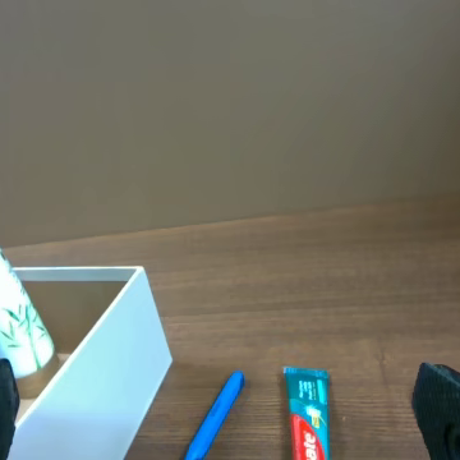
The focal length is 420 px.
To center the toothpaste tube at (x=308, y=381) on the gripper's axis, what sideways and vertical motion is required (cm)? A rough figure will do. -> 6 centimeters to the right and 17 centimeters down, roughly.
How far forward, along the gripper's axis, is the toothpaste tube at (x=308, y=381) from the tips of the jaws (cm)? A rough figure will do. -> 17 centimeters in the pointing direction.
